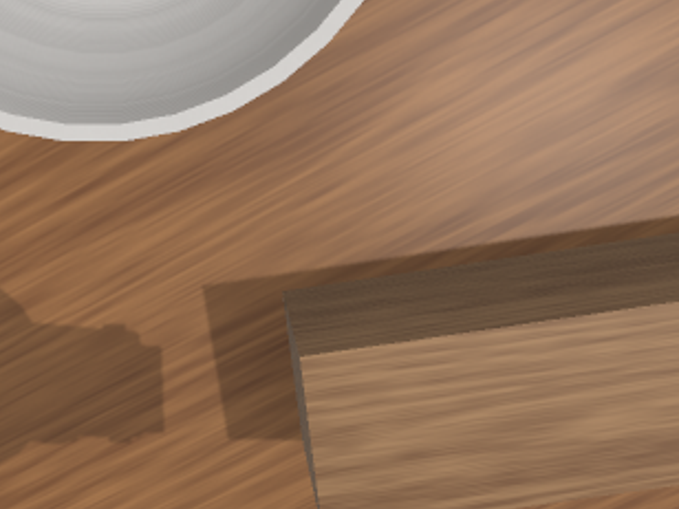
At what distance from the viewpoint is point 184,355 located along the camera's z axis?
18.1 centimetres

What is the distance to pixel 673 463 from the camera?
161 millimetres

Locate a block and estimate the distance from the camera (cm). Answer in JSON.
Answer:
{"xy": [580, 373], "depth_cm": 15.3}

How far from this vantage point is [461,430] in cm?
15.2

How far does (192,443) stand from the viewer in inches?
7.37

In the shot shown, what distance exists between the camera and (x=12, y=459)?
0.181 meters

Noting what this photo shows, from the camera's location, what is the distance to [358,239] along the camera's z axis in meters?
0.180
